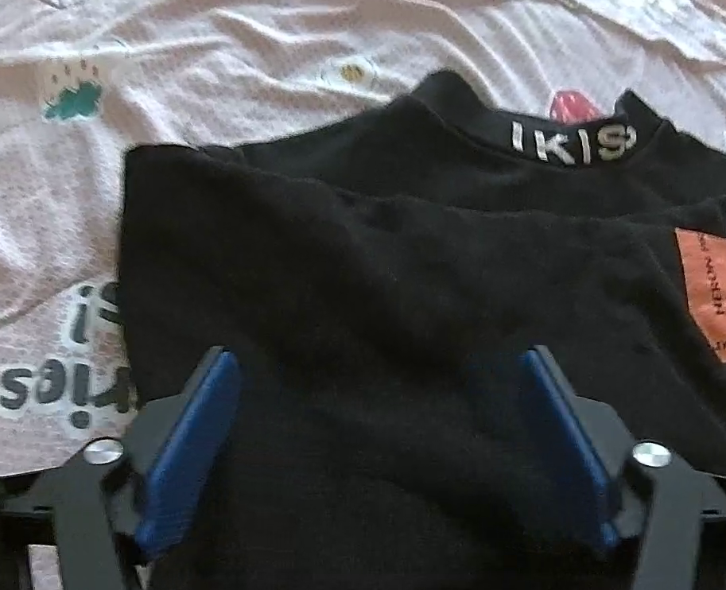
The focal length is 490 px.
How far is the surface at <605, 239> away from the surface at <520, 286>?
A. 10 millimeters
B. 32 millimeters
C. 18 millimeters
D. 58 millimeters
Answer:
D
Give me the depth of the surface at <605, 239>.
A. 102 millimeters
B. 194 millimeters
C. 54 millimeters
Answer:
B
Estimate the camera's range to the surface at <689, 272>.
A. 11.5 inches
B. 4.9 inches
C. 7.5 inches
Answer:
C
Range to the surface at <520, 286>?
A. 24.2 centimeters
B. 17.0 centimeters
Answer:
B
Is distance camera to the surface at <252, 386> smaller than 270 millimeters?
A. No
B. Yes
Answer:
B
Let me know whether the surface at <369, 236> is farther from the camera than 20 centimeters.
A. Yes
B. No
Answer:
B
